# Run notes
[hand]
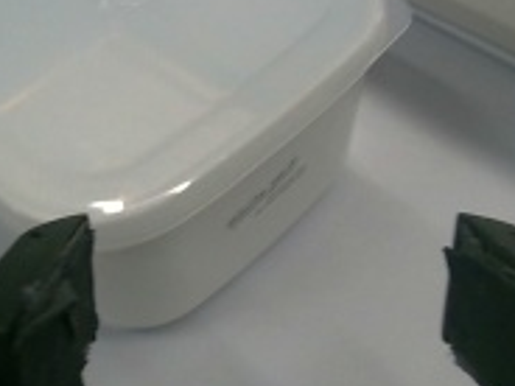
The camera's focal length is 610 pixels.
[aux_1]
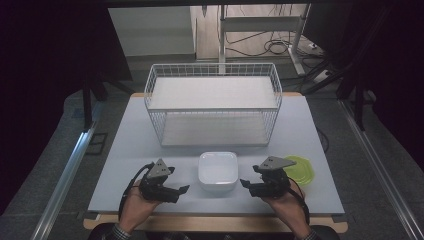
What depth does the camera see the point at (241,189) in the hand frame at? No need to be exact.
15 centimetres

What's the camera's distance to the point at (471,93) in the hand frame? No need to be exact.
23 centimetres

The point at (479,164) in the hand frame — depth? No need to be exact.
21 centimetres

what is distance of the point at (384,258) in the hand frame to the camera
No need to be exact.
19 centimetres

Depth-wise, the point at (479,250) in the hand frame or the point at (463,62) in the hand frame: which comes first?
The point at (479,250) in the hand frame

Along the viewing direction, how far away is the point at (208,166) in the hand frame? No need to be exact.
13 centimetres

